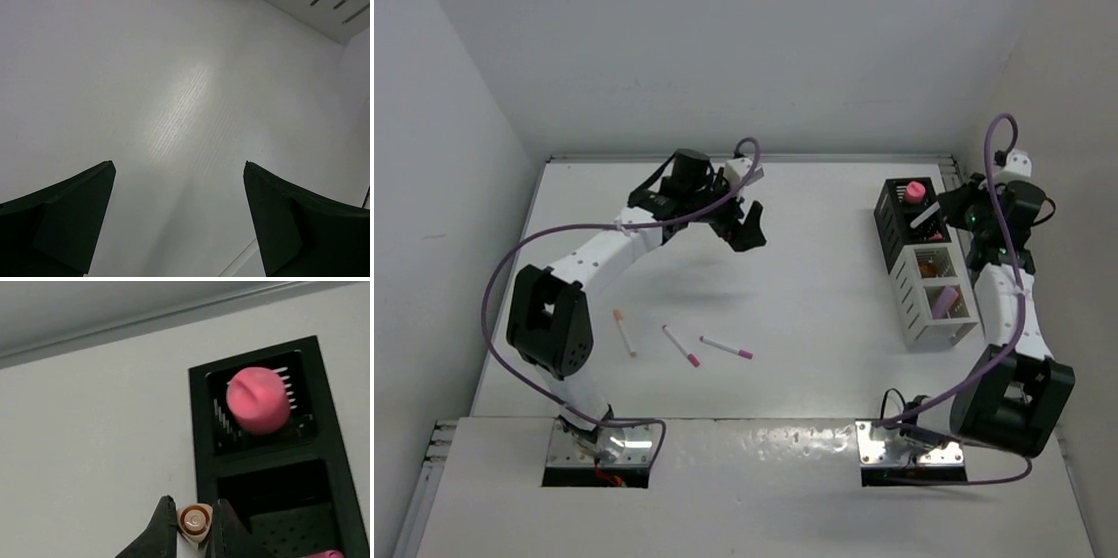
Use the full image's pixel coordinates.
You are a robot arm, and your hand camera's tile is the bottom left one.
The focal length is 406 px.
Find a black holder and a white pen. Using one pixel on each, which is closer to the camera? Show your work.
Black holder: pixel (203, 429), depth ≈ 30.8 cm
White pen: pixel (194, 521), depth ≈ 14.0 cm
Compare the depths: 14.0 < 30.8
Closer: white pen
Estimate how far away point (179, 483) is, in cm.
44.2
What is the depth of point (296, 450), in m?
0.278
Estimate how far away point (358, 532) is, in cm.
24.4
